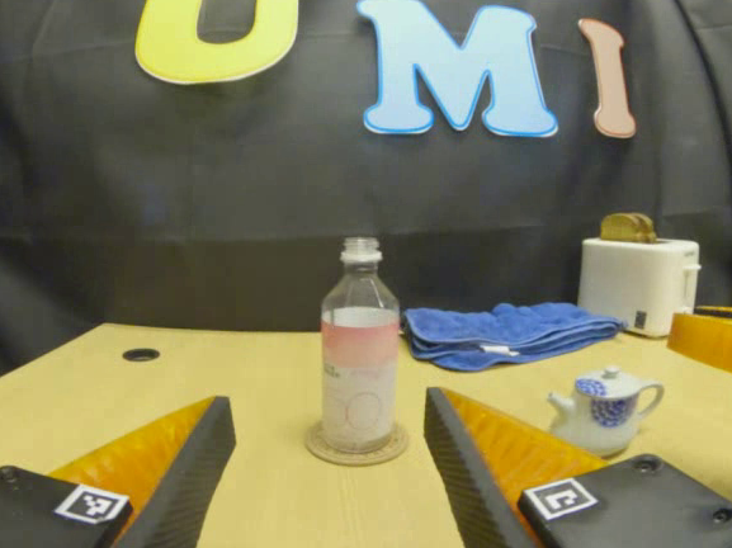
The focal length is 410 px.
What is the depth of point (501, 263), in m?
0.663
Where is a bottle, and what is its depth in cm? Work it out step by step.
Position in the image: (360, 357)
Opposite edges: (322, 345), (397, 345)
Size in the image = 397 - 322 = 75 px
True size ≈ 6.1 cm
Distance from the camera = focal length × true size / size in the image = 410 × 6.1 / 75 = 33.3 cm
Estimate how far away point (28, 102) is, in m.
0.658
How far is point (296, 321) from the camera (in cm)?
66.8
